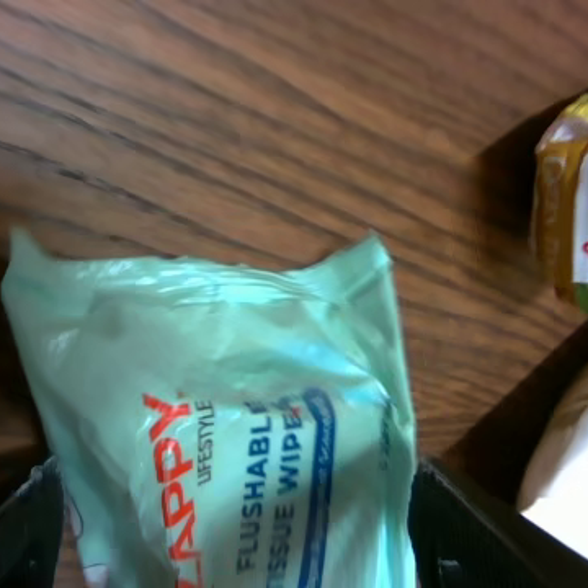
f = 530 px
### How far does the mint-green plastic packet seen at (216, 373) sit from the gripper fingertips in mm? Just the number.
21

